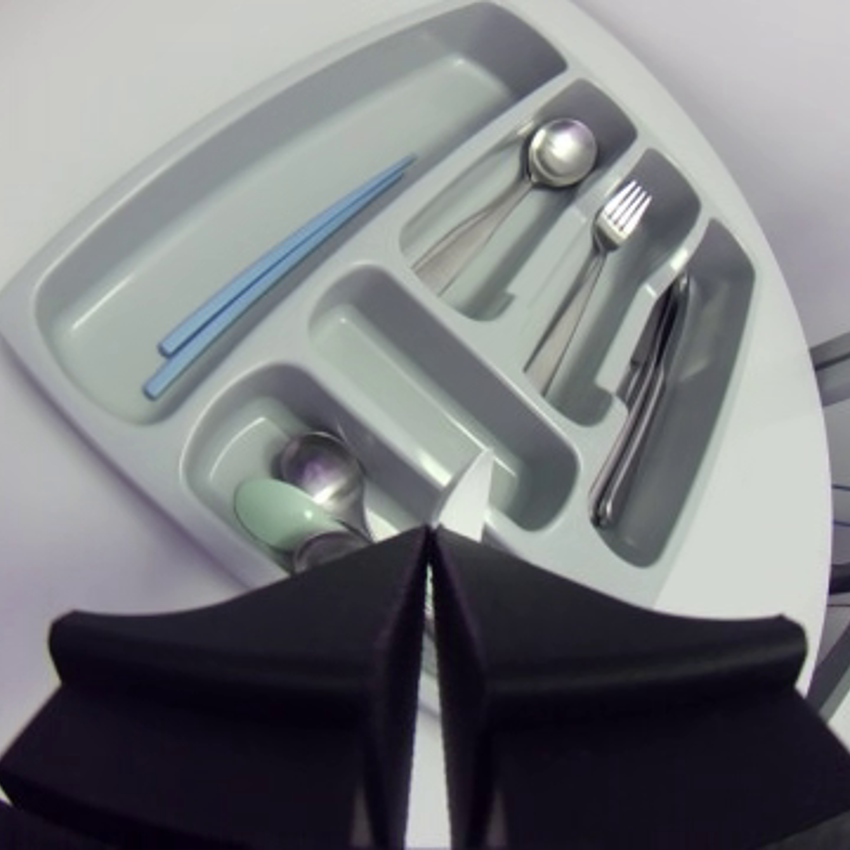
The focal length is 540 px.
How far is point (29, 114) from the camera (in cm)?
18.7
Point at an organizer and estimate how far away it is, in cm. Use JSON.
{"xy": [376, 362], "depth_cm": 22.6}
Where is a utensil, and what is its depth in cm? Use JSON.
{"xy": [560, 145], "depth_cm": 31.8}
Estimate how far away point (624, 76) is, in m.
0.459
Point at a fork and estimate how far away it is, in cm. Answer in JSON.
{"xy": [607, 225], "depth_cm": 33.0}
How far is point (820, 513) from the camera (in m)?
0.400
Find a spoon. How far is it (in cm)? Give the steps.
Pixel: (319, 463)
Edges: (319, 503), (354, 453)
Span in pixels = √((354 − 319)² + (503 − 453)²) = 61 px
Physical span ≈ 2.4 cm
Depth = focal length × physical span / span in pixels = 540 × 2.4 / 61 = 21.2 cm
